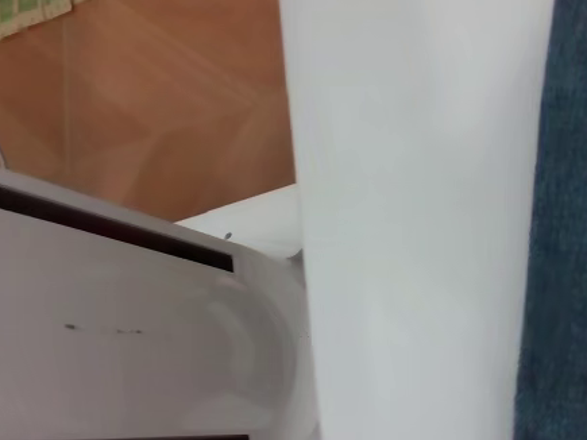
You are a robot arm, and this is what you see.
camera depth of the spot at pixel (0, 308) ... 44.0 cm
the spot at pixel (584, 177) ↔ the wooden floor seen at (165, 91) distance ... 108.1 cm
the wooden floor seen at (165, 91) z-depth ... 126.8 cm
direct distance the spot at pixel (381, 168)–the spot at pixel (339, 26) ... 5.0 cm
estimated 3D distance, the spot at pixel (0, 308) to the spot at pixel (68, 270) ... 5.8 cm
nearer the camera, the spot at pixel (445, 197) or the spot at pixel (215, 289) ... The spot at pixel (445, 197)
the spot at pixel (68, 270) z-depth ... 49.1 cm
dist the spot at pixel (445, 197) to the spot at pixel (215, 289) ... 40.3 cm
